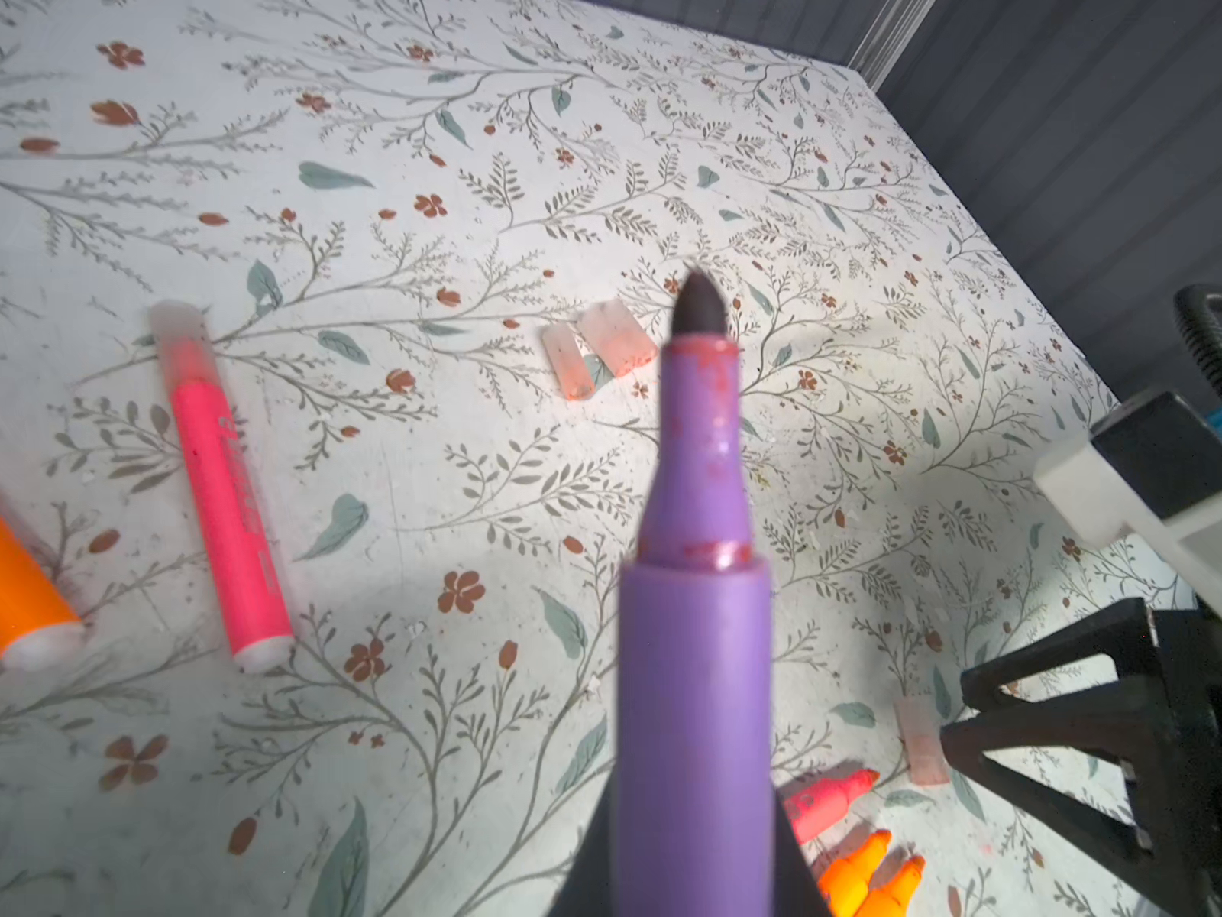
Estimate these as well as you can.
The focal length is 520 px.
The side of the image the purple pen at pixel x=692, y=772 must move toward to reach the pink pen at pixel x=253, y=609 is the left.
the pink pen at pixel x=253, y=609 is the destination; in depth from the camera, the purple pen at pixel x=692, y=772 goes farther
